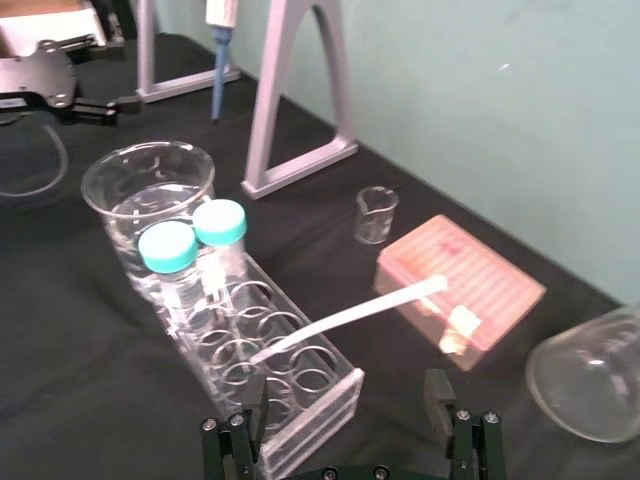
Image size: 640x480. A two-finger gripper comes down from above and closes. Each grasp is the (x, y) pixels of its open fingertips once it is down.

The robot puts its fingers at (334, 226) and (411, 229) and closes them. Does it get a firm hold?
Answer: Yes

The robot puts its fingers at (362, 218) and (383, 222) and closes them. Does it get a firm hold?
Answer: No

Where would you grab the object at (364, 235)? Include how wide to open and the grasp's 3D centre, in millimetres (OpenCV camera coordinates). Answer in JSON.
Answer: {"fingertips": [[344, 215], [400, 226]], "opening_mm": 60, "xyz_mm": [52, -27, 417]}

